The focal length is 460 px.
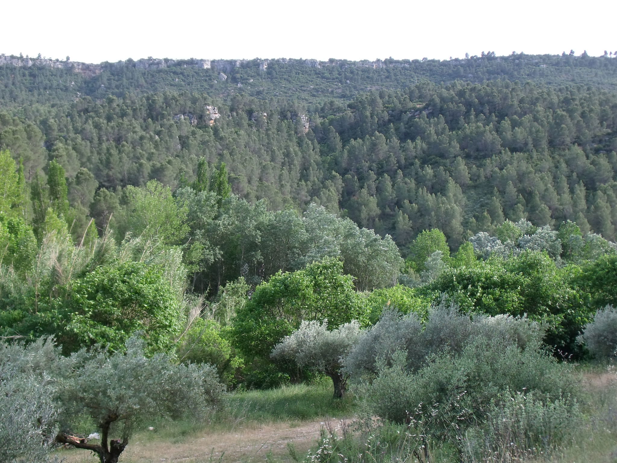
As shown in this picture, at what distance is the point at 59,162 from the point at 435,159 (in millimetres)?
54000

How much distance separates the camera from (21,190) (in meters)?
28.5

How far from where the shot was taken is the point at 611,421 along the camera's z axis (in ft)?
20.2

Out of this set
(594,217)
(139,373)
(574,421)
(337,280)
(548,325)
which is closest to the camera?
(574,421)

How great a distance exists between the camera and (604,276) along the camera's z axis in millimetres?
18141

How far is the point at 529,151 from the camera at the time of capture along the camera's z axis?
70.6m

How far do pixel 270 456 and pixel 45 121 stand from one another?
248ft

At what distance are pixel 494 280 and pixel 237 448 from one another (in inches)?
464

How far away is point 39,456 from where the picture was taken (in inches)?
217

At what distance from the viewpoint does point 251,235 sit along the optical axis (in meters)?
33.4

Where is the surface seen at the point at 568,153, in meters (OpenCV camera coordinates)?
(36.64, -10.99, 65.50)

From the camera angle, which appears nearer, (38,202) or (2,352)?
(2,352)

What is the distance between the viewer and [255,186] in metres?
62.4

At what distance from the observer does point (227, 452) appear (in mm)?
8867

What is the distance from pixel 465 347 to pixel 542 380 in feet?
4.41

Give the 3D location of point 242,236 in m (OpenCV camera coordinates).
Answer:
(-4.78, 0.34, 33.88)

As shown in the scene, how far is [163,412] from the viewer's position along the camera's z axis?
7.75m

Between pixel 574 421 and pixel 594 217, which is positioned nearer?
pixel 574 421

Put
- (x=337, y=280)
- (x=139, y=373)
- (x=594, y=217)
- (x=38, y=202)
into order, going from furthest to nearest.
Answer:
(x=594, y=217) → (x=38, y=202) → (x=337, y=280) → (x=139, y=373)

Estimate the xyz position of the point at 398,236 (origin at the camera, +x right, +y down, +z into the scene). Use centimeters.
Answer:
(1202, 62, 6203)

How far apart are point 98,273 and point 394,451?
28.1 ft

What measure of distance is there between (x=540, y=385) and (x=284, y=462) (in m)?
4.24

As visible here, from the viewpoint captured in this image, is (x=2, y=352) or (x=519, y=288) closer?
(x=2, y=352)
